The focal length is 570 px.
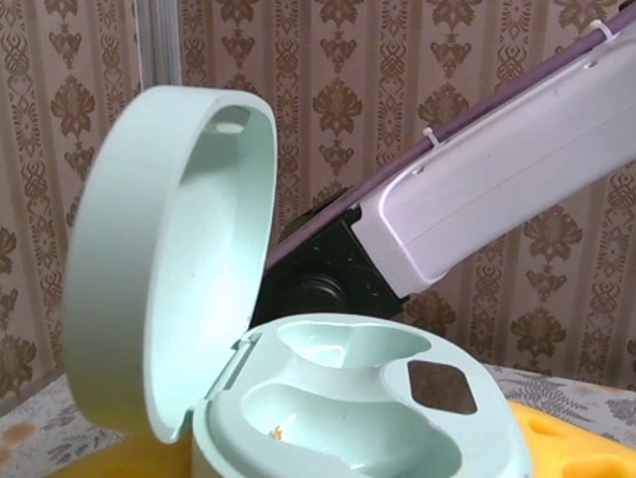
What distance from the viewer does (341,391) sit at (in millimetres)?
75

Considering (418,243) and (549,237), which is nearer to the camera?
(418,243)

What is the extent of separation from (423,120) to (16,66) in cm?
45.8

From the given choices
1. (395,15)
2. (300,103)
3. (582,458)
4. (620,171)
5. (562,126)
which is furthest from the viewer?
(300,103)

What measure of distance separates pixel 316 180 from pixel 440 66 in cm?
22.2

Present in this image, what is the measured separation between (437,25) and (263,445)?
26.37 inches

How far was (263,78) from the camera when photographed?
75.7cm

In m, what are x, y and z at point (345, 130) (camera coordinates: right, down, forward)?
(0.037, -0.141, 0.737)

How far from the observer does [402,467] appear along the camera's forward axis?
0.223 ft

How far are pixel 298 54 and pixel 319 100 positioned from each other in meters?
0.06

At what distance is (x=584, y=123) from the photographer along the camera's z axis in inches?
10.12

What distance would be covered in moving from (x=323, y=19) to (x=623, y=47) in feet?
1.67

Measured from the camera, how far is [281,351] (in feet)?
0.28

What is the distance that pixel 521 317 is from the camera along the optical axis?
2.374 feet

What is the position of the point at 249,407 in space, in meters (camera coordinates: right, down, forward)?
(-0.008, 0.020, 0.070)

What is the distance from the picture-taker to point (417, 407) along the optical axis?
0.07m

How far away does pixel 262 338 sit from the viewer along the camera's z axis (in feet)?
0.29

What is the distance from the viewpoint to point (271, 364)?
0.08 meters

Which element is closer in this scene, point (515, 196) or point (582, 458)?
point (582, 458)

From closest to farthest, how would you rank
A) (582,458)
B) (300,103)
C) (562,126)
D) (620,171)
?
1. (582,458)
2. (562,126)
3. (620,171)
4. (300,103)

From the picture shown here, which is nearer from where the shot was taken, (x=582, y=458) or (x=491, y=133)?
(x=582, y=458)

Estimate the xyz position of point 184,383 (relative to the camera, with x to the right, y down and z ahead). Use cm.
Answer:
(-1.7, 1.9, 7.6)

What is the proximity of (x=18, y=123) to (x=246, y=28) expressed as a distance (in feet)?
0.98
